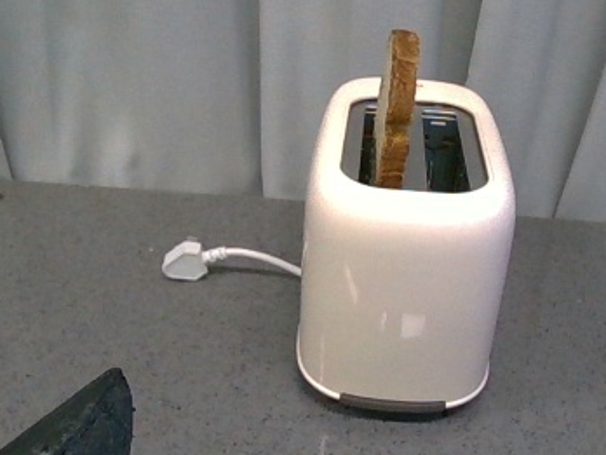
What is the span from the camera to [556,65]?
0.635 meters

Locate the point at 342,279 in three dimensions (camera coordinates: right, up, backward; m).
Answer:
(0.024, -0.031, -0.413)

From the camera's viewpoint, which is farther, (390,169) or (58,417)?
(390,169)

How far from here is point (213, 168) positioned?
0.736m

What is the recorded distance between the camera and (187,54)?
677 mm

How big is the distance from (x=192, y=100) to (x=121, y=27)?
92mm

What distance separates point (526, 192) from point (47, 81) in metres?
0.494

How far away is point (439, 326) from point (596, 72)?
0.351m

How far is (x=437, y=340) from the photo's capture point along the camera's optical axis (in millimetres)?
425

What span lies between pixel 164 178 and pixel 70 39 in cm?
16.1

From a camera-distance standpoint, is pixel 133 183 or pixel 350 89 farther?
pixel 133 183

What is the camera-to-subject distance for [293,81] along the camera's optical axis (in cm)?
67.3

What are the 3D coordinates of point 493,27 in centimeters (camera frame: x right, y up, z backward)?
(16.9, 17.6, -61.2)

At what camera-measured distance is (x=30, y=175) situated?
2.536 feet

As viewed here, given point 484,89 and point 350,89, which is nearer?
point 350,89

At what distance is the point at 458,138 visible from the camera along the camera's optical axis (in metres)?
0.491

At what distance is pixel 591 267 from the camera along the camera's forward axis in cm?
63.0

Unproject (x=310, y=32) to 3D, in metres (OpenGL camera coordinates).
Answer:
(0.008, 0.178, -0.647)

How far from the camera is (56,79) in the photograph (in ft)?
2.339

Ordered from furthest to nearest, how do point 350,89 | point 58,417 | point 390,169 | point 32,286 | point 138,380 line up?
1. point 32,286
2. point 350,89
3. point 138,380
4. point 390,169
5. point 58,417

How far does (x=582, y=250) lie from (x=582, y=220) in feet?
0.196

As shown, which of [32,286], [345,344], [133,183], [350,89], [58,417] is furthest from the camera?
[133,183]

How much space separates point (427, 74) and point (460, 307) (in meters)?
0.309
